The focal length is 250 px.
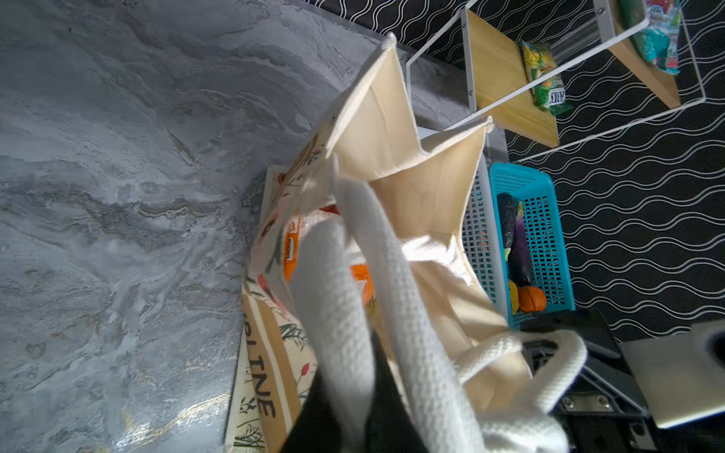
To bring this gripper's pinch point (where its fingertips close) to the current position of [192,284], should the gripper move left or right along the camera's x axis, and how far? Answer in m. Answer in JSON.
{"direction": "left", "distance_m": 0.215}

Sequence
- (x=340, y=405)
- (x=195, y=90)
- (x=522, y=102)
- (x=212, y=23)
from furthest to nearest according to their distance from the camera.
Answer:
(x=522, y=102) > (x=212, y=23) > (x=195, y=90) > (x=340, y=405)

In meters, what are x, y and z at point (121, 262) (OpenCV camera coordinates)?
(-0.280, 0.056, 0.303)

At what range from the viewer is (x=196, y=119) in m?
0.367

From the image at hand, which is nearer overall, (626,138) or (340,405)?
(340,405)

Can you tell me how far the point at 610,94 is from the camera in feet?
1.989

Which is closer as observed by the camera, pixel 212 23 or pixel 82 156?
pixel 82 156

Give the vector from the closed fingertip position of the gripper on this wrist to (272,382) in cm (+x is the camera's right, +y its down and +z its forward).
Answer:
(-11.2, 16.4, 25.0)

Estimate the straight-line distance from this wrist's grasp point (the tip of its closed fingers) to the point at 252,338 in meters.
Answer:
0.313

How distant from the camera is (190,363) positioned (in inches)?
12.62

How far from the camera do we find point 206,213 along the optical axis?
1.164 feet

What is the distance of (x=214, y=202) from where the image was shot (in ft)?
1.188

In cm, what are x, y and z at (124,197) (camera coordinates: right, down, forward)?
(-28.6, -1.7, 31.4)

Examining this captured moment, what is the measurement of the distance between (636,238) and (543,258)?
0.175m

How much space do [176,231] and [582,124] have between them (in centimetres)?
91.1

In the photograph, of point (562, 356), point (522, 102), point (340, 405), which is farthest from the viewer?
point (522, 102)

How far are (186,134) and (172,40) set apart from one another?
133 mm

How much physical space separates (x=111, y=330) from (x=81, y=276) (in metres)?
0.066

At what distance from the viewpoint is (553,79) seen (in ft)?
1.749

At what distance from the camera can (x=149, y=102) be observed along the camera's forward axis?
34.2 cm

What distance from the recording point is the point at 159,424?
29.8 cm

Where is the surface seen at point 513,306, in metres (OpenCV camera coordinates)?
(0.359, 0.200, 0.579)

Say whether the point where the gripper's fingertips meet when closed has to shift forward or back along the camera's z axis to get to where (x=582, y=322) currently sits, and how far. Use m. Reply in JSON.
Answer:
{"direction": "forward", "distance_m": 0.103}

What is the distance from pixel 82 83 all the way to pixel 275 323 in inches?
14.60

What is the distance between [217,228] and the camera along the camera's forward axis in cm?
35.9

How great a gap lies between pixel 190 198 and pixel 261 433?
1.030ft

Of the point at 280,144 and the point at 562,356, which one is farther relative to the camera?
the point at 280,144
